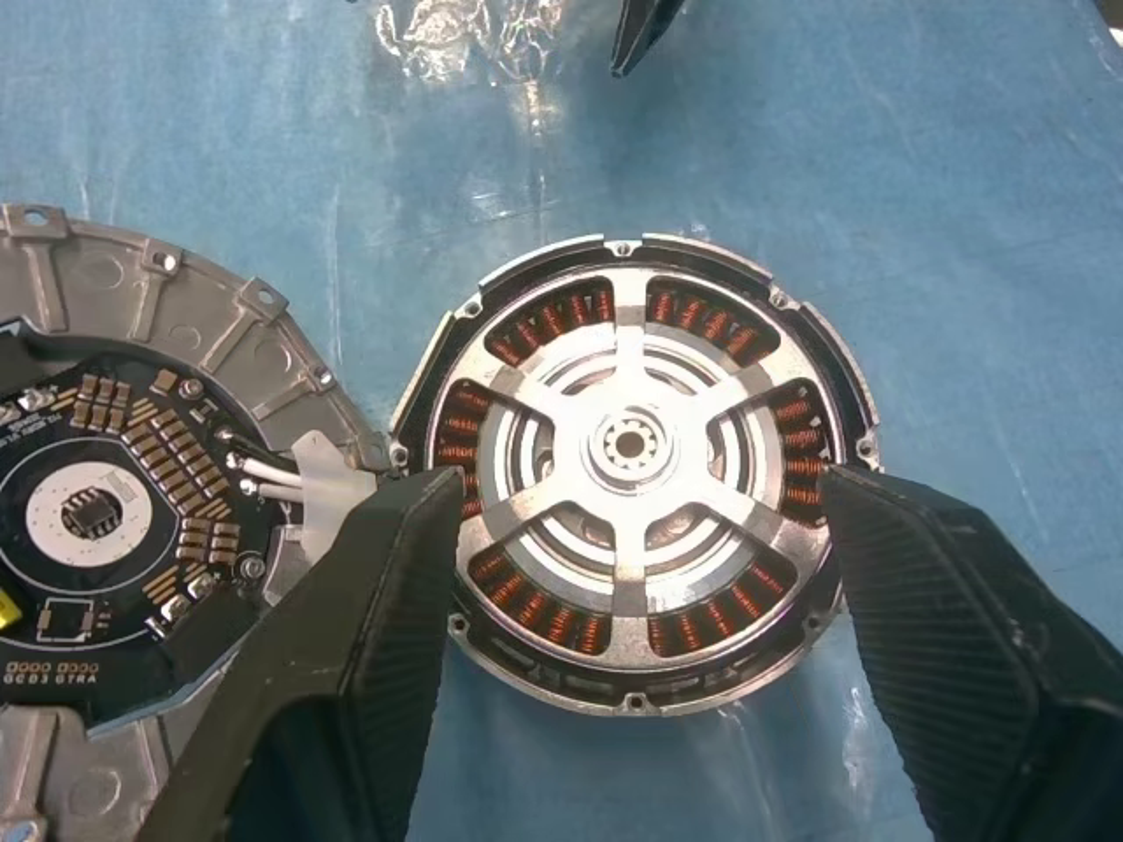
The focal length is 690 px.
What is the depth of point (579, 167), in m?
0.19
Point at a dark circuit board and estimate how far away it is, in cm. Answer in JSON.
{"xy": [97, 527], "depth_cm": 10.3}
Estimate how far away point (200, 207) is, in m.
0.19
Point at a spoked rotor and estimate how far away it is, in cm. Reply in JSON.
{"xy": [629, 442], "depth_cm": 13.2}
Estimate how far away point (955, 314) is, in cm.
16.9
